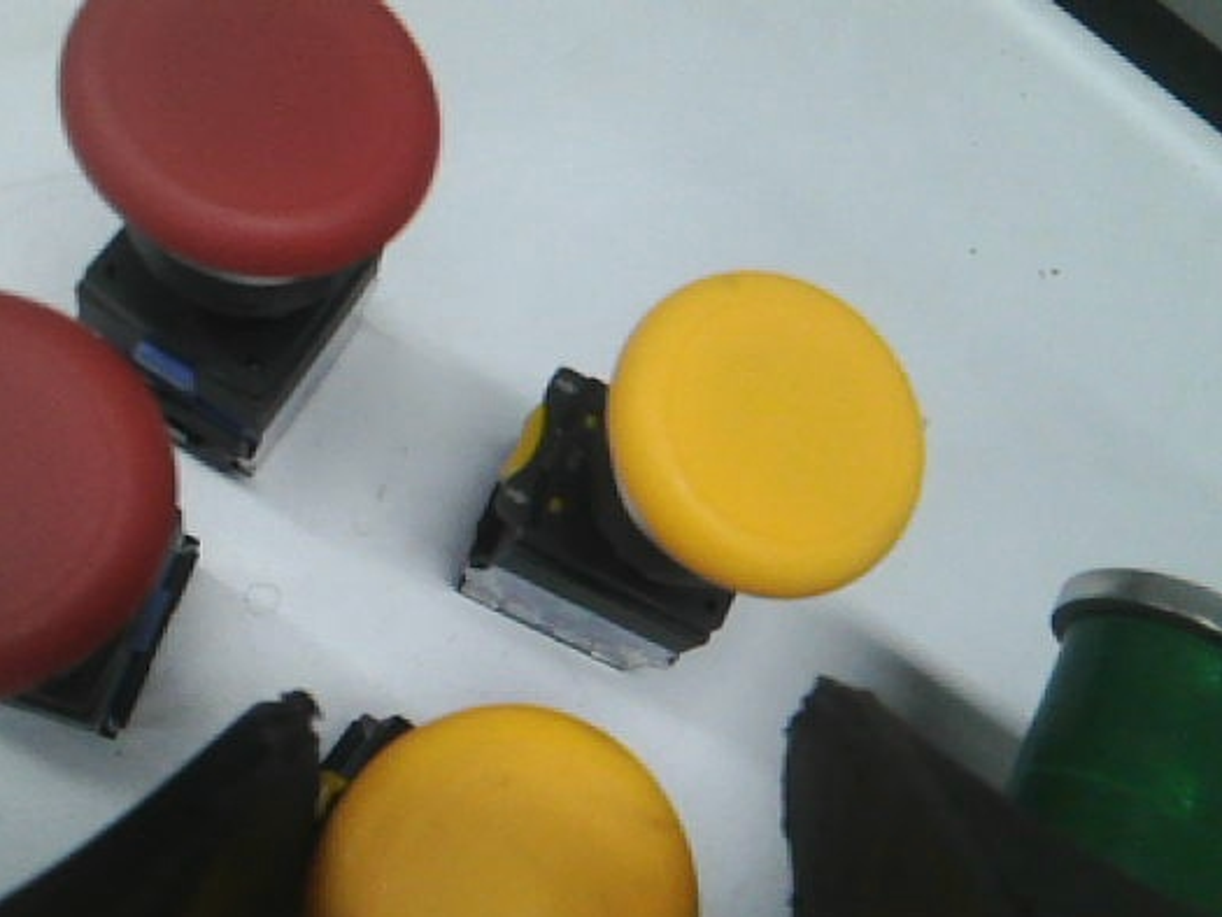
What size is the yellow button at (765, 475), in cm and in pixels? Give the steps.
Real size ≈ 3.8 cm
Opposite edges: (765, 273), (765, 594)
Size in pixels = 594 - 273 = 321 px
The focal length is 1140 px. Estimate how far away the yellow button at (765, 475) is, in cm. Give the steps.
Depth = focal length * real size / size in pixels = 1140 * 3.8 / 321 = 13.5 cm
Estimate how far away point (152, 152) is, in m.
0.114
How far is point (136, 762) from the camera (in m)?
0.170
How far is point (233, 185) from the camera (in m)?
0.116
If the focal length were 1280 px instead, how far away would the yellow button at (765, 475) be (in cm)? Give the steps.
Depth = focal length * real size / size in pixels = 1280 * 3.8 / 321 = 15.2 cm
